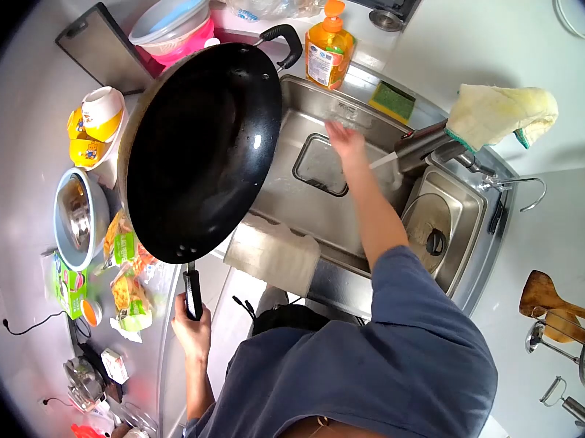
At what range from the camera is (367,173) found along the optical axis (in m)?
0.421

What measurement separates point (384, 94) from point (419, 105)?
4.01 inches

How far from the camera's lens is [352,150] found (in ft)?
1.480

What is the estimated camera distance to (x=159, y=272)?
558 mm

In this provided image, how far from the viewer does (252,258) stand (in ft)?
1.759

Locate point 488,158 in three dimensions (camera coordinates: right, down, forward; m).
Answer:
(0.613, -0.196, 0.487)

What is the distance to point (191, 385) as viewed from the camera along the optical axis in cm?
30.1

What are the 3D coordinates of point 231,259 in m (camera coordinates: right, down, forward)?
(-0.154, 0.101, 0.544)

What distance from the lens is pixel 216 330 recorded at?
4.884ft

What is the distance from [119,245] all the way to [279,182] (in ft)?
1.685

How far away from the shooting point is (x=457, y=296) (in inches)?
20.52

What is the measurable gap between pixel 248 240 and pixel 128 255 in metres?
0.321

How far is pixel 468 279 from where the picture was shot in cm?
51.6

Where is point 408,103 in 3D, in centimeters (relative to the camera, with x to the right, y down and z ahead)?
(29.5, -30.3, 47.5)

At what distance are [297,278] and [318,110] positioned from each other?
51.2 cm

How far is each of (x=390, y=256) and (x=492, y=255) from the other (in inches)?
19.35

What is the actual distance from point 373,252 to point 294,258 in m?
0.221

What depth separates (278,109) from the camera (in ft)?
1.360
